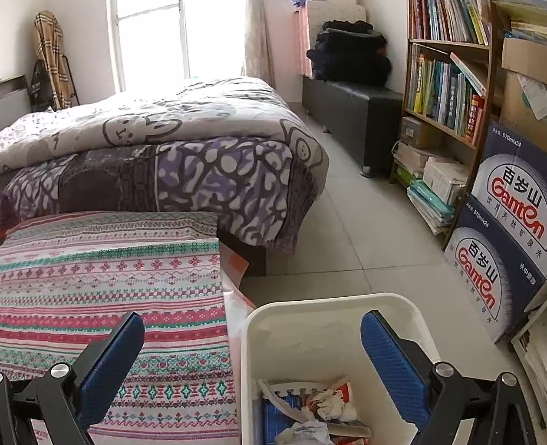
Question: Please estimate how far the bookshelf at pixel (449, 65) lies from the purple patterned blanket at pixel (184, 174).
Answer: about 37.0 in

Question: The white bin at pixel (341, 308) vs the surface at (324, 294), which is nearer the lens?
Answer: the white bin at pixel (341, 308)

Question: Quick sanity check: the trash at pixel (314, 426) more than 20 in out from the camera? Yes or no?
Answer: no

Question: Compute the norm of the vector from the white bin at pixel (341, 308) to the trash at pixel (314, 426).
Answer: about 6.8 in

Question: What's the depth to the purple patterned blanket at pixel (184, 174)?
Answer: about 19.6 in

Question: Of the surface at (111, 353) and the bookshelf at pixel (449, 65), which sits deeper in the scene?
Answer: the bookshelf at pixel (449, 65)

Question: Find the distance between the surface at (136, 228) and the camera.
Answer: about 17.0 in

